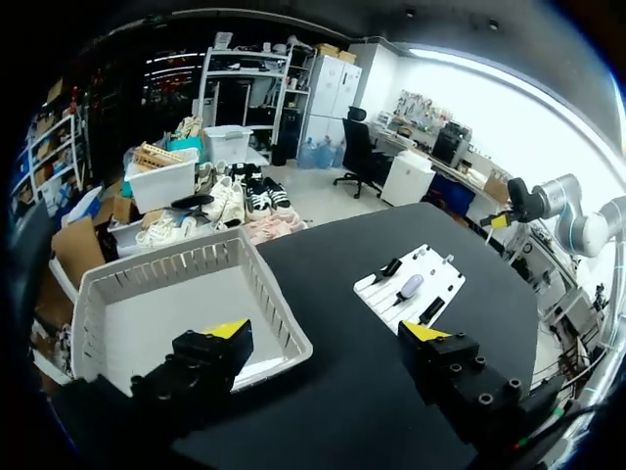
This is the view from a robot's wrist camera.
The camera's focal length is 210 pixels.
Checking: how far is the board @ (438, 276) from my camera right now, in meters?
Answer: Approx. 0.448 meters.
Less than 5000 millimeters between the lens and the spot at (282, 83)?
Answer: Yes.
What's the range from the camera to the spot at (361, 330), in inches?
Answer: Approx. 12.5 inches.
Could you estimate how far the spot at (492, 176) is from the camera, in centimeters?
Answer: Approx. 172.2 centimeters.
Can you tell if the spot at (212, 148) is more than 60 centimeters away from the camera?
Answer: Yes.
